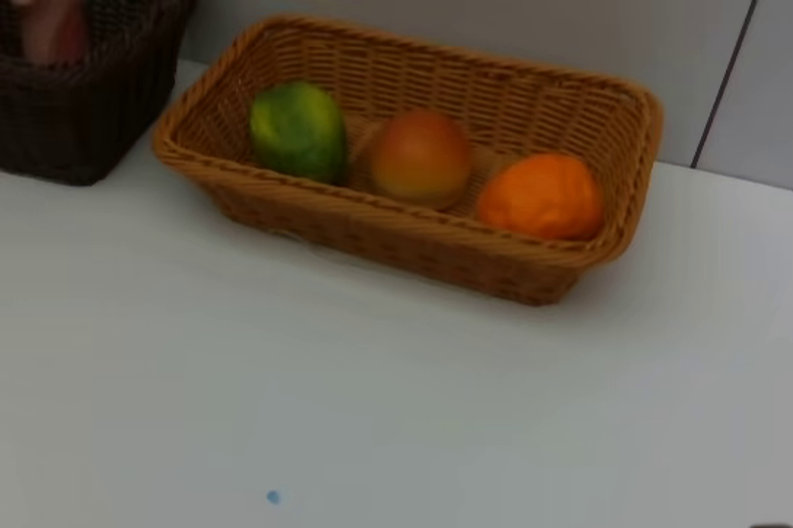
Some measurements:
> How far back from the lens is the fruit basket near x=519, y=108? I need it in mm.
590 millimeters
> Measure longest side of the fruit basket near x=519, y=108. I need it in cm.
28.1 centimeters
